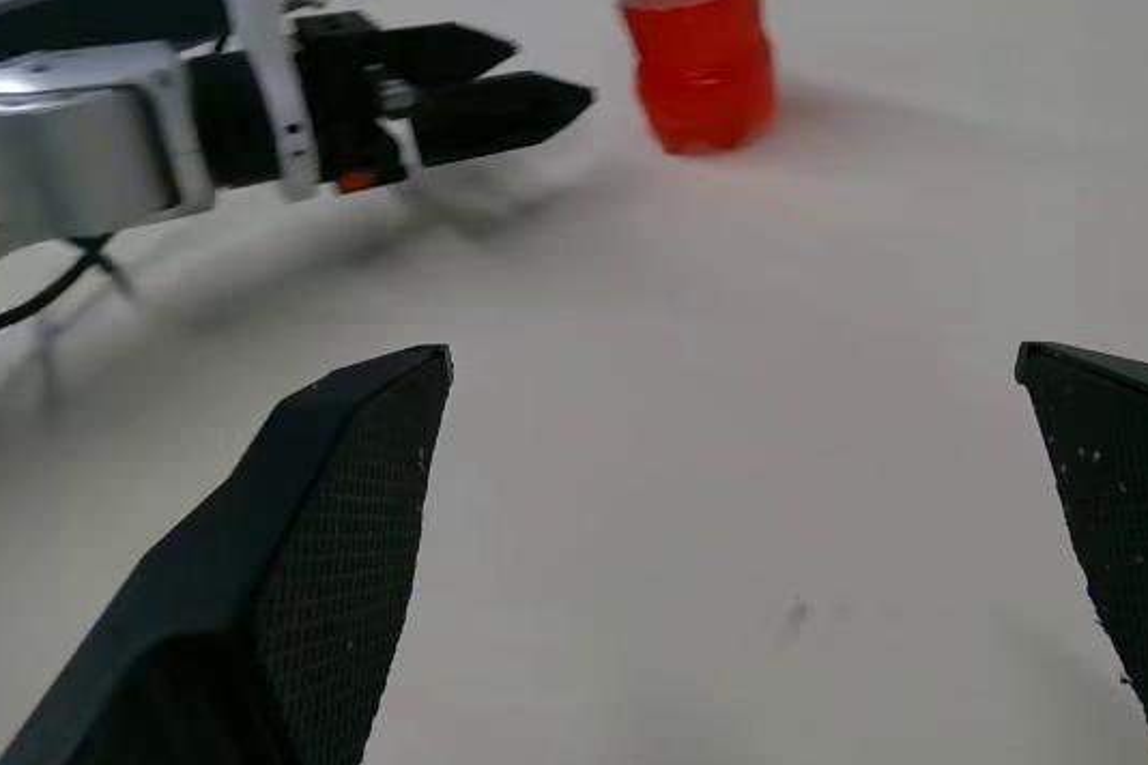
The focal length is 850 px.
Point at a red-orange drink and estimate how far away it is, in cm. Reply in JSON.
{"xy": [693, 16], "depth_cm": 32.9}
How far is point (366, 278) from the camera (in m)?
0.33
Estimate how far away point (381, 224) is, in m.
0.36
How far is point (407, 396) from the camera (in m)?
0.09
